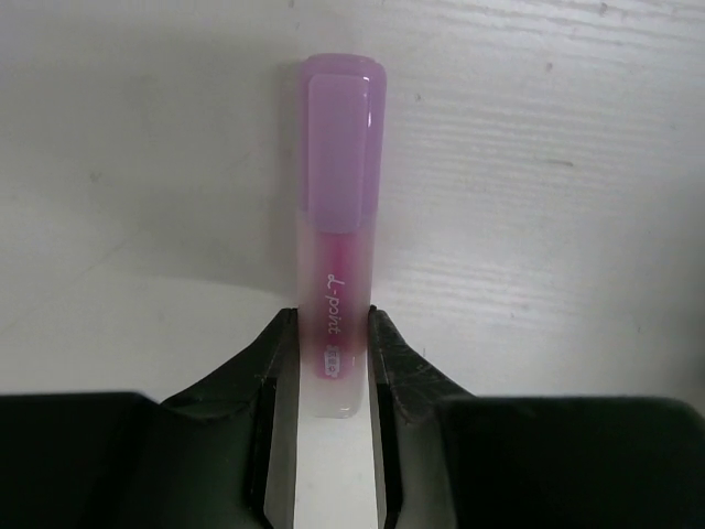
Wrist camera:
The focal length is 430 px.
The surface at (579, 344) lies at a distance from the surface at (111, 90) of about 188 mm.
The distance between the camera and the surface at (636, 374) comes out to 180 mm.
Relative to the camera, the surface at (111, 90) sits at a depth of 126 mm.
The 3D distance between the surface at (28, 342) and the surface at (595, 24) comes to 223 mm.
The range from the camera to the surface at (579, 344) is 172 mm.
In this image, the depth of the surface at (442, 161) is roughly 138 mm.
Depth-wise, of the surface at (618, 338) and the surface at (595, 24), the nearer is the surface at (595, 24).
